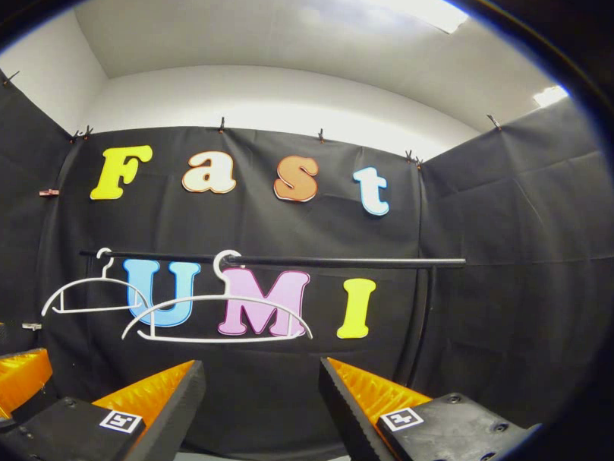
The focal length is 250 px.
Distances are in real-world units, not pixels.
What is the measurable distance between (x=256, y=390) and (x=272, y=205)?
35.87 inches

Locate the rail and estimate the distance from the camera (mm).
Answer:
(305, 261), 409 mm

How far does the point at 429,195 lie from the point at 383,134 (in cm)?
64.0

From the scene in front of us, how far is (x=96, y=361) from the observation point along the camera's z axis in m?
0.599

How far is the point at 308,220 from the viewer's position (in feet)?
3.458

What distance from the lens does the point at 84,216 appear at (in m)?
0.733

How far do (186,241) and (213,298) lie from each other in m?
0.594

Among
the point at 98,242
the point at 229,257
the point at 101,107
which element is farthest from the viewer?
the point at 101,107

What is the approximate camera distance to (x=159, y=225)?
2.825 ft

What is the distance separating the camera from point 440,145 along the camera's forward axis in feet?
5.868

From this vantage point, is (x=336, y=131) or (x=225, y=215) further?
(x=336, y=131)

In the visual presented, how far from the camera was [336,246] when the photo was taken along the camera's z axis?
1060 mm

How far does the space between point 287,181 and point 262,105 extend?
2.533ft

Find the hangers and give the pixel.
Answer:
[96,295]

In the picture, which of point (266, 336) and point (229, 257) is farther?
point (266, 336)

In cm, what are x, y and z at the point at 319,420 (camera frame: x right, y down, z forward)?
(12.3, 100.9, 82.9)

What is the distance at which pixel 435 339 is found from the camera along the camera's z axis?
3.169ft

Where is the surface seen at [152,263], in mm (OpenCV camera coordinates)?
(-599, 141, 805)

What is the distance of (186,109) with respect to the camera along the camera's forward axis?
1197 mm
